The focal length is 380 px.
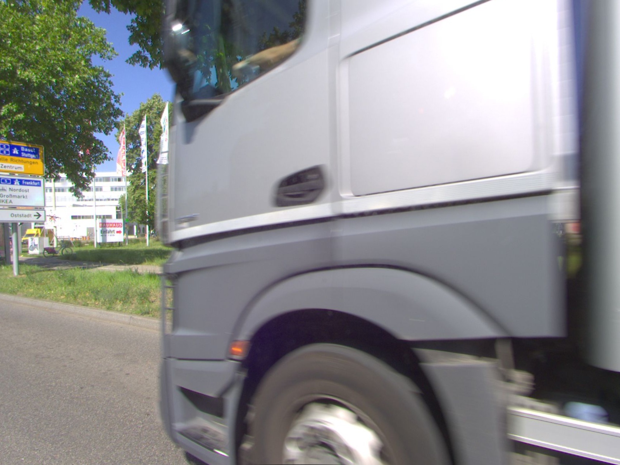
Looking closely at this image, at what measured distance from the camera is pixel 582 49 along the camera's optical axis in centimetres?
111

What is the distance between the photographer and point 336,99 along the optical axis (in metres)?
1.54

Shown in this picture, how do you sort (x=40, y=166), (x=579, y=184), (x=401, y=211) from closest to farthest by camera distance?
(x=579, y=184) → (x=401, y=211) → (x=40, y=166)

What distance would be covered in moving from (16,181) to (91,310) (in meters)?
9.86

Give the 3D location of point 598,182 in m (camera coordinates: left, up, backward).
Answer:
(-1.02, 0.17, -1.37)

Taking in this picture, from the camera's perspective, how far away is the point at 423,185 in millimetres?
1603

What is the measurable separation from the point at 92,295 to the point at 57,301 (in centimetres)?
108

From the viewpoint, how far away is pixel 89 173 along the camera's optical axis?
60.5 feet

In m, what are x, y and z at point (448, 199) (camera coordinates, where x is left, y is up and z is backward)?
(-0.54, 0.12, -1.51)

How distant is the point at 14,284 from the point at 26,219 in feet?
13.6

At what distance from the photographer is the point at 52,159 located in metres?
19.6

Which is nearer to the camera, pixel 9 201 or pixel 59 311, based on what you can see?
pixel 59 311

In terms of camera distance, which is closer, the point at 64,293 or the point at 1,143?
the point at 64,293

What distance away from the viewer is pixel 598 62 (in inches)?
43.5

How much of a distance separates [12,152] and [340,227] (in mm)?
16996

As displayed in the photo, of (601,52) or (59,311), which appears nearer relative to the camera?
(601,52)

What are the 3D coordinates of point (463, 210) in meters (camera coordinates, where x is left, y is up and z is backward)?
(-0.58, 0.08, -1.46)

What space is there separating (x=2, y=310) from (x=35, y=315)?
4.38 feet

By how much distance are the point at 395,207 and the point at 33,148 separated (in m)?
17.2

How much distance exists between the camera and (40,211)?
14694 mm

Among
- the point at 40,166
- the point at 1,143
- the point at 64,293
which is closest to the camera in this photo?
the point at 64,293

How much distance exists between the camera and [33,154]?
14.5 meters

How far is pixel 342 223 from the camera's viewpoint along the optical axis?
5.54 ft
